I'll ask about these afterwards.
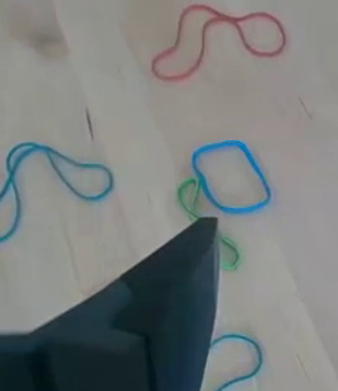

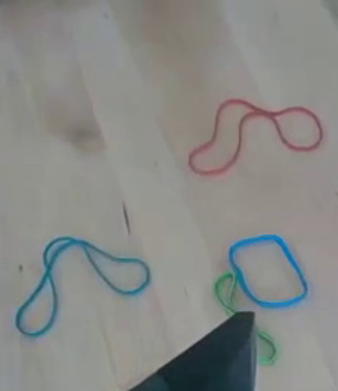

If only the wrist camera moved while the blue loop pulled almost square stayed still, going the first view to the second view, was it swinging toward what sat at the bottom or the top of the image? the top
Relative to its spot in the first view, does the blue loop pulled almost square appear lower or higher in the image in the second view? lower
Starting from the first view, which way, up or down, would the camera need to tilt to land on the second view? up
